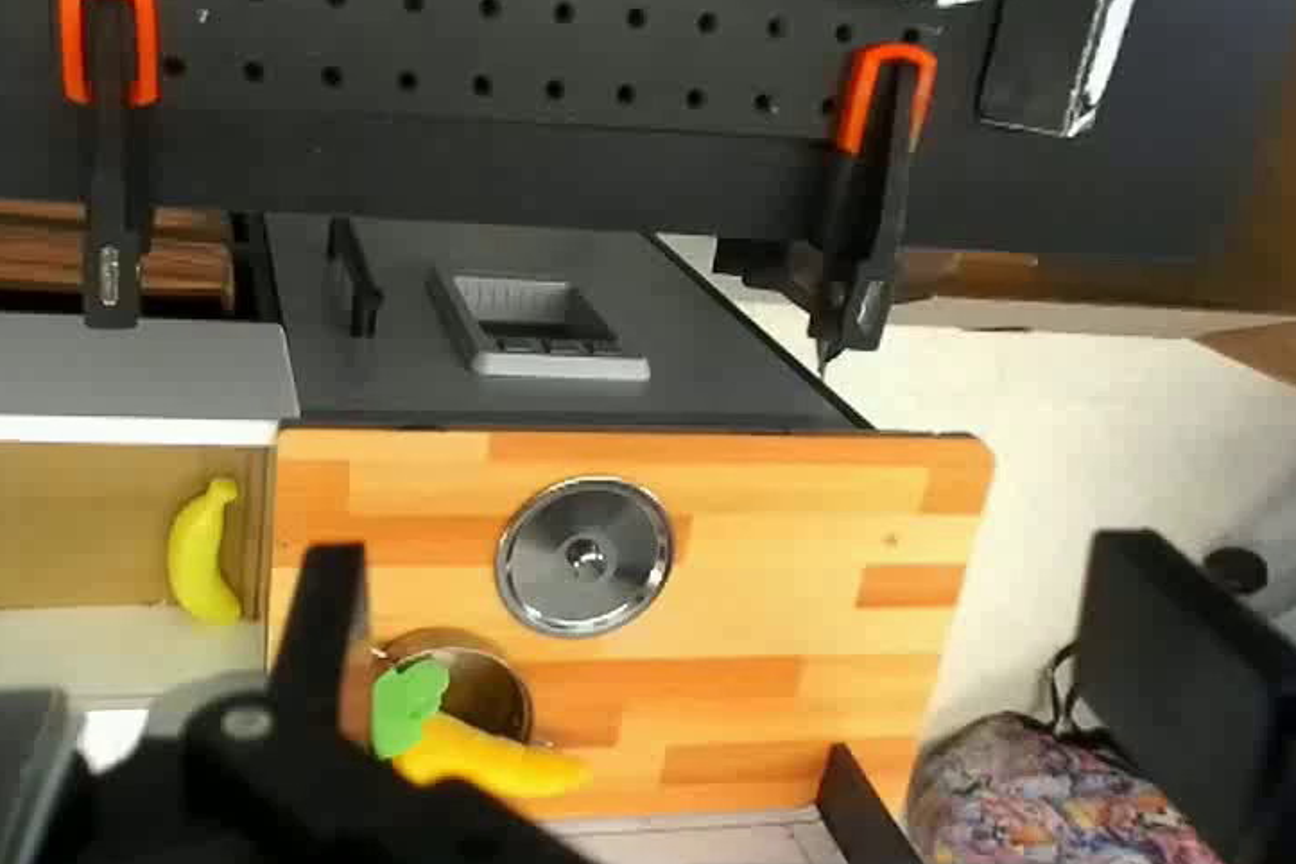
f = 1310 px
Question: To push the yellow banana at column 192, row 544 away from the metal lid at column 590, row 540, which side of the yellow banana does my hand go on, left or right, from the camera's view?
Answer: right

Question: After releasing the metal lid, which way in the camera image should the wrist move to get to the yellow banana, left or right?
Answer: left

